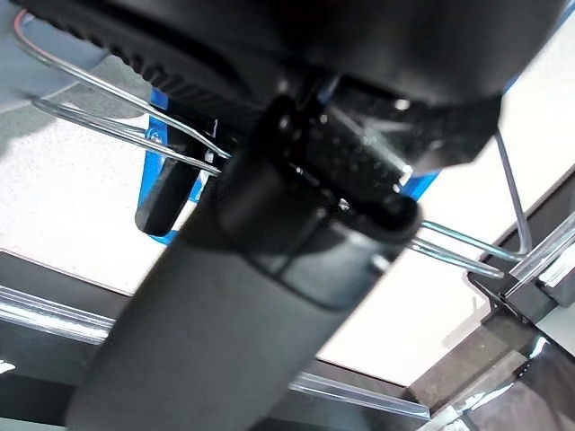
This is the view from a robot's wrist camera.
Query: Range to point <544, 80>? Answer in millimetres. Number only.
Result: 666
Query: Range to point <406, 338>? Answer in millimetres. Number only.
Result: 1051
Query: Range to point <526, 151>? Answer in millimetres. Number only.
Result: 759
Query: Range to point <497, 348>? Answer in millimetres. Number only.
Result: 1064
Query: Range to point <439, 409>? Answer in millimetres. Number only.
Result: 1115
